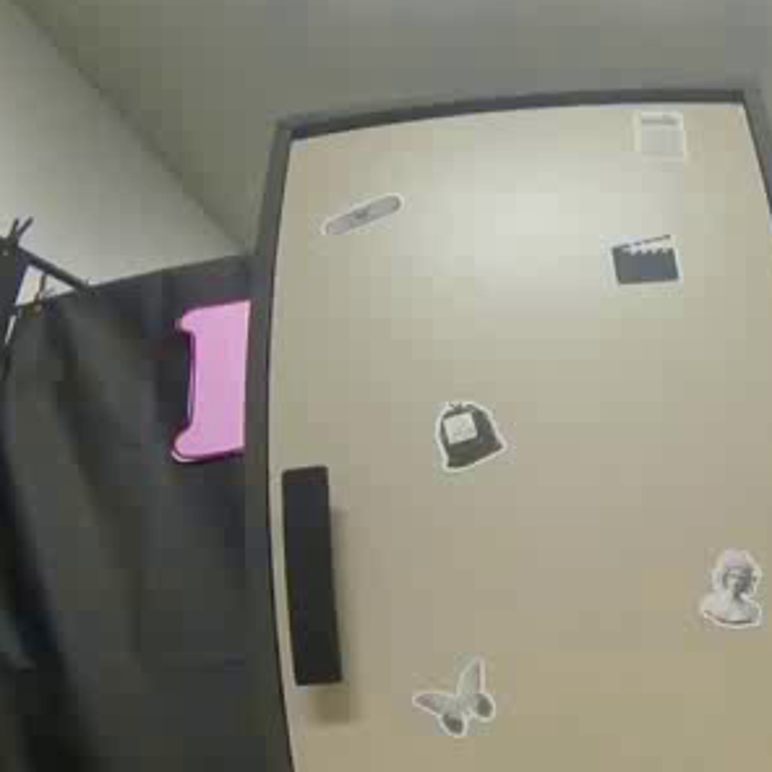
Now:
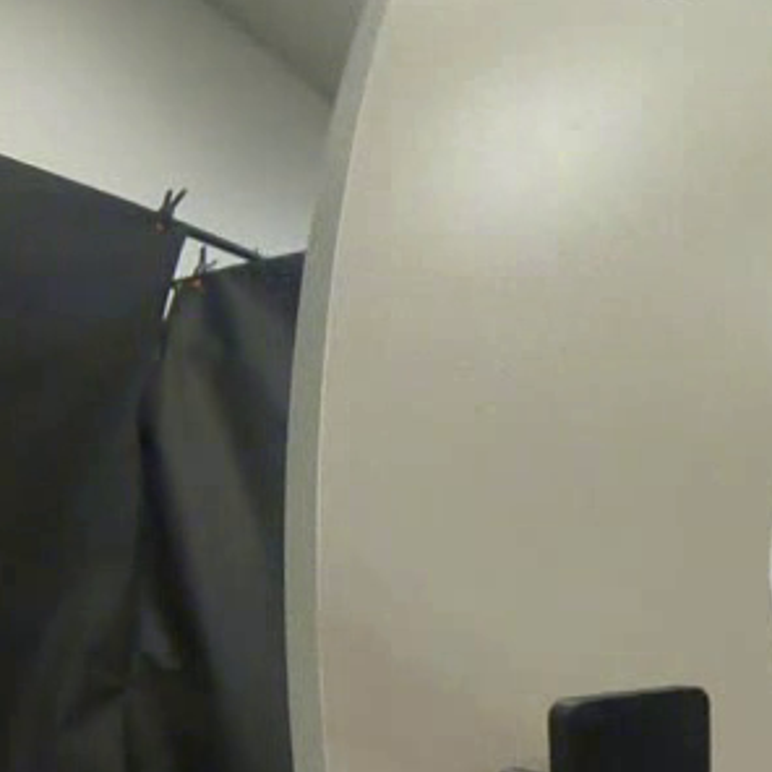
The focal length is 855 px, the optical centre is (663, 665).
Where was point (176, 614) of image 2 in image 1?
[40, 606]
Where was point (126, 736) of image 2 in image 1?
[1, 724]
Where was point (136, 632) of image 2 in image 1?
[4, 626]
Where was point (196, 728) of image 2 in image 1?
[66, 711]
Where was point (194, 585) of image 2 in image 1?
[56, 578]
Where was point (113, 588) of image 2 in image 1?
out of view
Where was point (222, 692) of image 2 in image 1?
[88, 674]
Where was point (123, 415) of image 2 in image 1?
out of view
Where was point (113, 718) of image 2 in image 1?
out of view
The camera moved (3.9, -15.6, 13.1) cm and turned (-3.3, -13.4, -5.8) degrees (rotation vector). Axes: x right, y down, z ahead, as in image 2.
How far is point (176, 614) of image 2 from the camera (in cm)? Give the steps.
In image 1: (40, 606)
Lens distortion: too large to triangulate
Depth by eye ≈ 103.1 cm
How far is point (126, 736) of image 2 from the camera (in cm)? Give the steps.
In image 1: (1, 724)
Lens distortion: too large to triangulate
Depth by eye ≈ 98.7 cm
